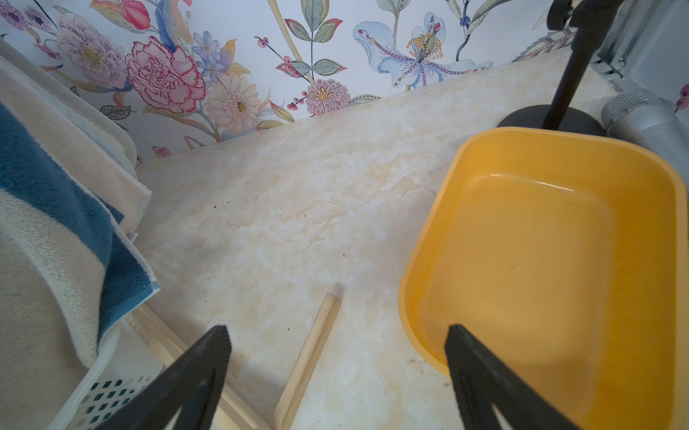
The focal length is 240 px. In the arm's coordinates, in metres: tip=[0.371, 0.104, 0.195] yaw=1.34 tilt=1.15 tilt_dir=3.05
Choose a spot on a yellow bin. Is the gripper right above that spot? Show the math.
Yellow bin: pixel (414, 283)
Where the gripper would land: (395, 381)
Error right in the image ~ 0.033 m
Error up in the image ~ 0.068 m
Image right, in the arm's axes = (cos(yaw), sin(yaw)) = (cos(1.34), sin(1.34)) = (0.229, 0.973)
Image up, in the arm's axes = (-sin(yaw), cos(yaw)) = (-0.973, 0.229)
Move = error right * image right + error up * image up = 0.033 * (0.229, 0.973) + 0.068 * (-0.973, 0.229) = (-0.059, 0.048) m
New position = tip + move = (0.371, 0.104) + (-0.059, 0.048) = (0.312, 0.152) m
Distance to move = sqrt((-0.059)**2 + 0.048**2) = 0.076 m
Lined up (within 0.02 m)? 0.076 >= 0.02, so no
